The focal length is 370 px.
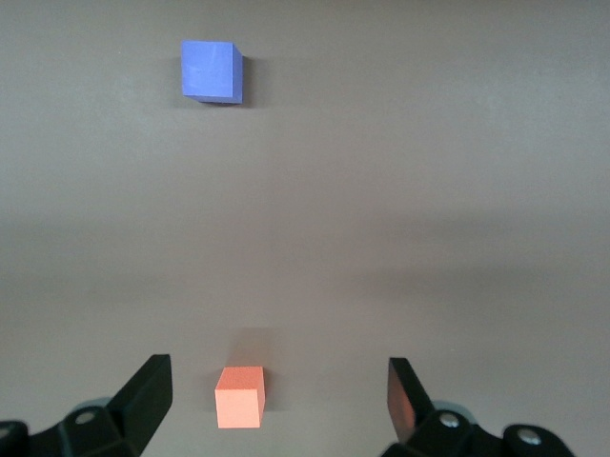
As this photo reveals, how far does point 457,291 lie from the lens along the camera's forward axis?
1.768 ft

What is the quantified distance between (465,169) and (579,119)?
0.161 m

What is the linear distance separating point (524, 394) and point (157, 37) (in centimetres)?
74.3

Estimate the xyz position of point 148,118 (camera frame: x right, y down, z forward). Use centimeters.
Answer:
(-21.2, -14.8, 48.8)

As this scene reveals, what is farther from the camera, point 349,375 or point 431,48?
point 349,375

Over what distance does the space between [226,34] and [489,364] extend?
604 mm

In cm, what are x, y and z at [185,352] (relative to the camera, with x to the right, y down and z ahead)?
(-18.7, 18.9, 56.4)

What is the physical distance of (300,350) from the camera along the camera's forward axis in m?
0.562

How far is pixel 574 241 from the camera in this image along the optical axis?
521 millimetres

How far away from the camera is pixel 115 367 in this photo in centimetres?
57.0

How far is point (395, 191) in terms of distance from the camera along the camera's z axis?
50.7 cm

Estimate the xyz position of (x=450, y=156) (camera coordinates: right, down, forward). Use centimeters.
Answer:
(19.3, -9.9, 49.7)

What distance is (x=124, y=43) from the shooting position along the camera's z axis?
0.468 meters

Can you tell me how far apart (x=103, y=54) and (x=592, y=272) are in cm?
73.9

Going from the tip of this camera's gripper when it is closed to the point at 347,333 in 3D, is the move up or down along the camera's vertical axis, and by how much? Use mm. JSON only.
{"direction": "down", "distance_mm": 96}

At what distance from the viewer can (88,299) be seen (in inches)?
21.44

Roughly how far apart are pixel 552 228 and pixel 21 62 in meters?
0.749

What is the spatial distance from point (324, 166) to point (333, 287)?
17.4 centimetres

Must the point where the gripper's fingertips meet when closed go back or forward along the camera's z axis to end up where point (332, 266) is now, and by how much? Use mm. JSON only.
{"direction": "forward", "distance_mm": 367}

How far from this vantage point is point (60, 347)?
0.562 meters

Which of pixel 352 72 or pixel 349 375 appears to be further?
pixel 349 375

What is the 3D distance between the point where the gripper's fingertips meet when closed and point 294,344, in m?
0.412

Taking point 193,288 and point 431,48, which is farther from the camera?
point 193,288

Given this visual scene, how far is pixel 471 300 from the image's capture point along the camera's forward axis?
0.541 metres

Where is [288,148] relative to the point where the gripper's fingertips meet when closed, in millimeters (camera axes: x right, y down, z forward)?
(-15, -170, 332)

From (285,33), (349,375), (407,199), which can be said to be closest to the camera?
(285,33)

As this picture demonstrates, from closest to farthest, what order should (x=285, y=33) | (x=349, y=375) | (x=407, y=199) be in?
(x=285, y=33) < (x=407, y=199) < (x=349, y=375)
